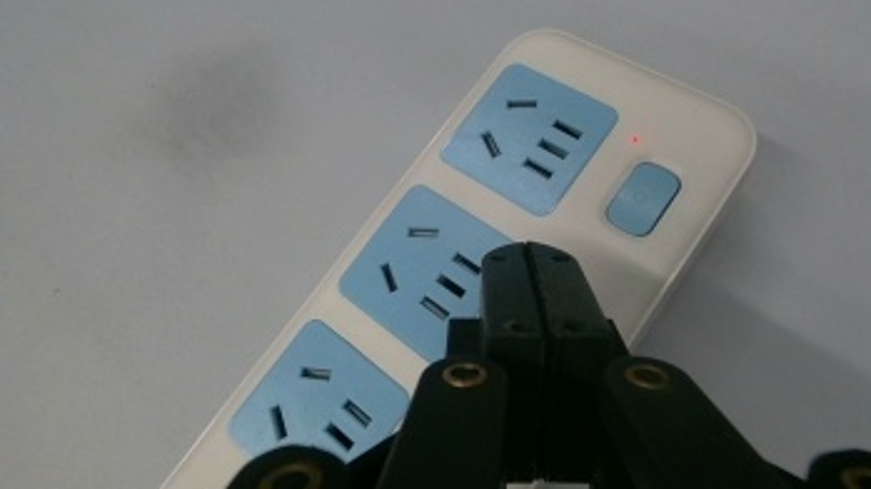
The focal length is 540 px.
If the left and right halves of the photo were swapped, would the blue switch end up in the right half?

no

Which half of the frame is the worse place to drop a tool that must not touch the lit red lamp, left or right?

right

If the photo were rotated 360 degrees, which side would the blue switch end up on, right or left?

right

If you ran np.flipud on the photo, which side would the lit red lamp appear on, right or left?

right

